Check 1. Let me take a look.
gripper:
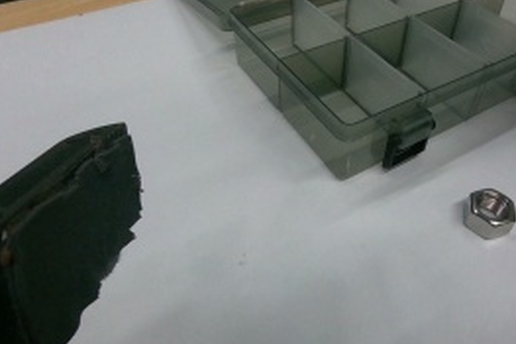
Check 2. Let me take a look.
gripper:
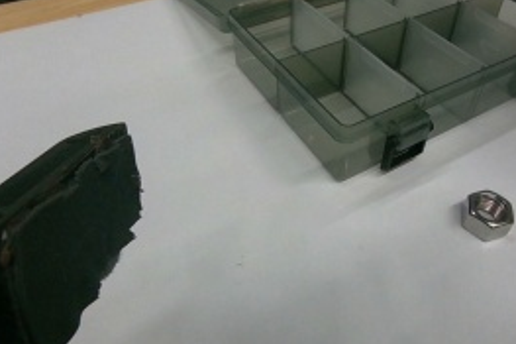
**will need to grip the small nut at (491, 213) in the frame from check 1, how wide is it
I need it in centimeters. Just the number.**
2.3

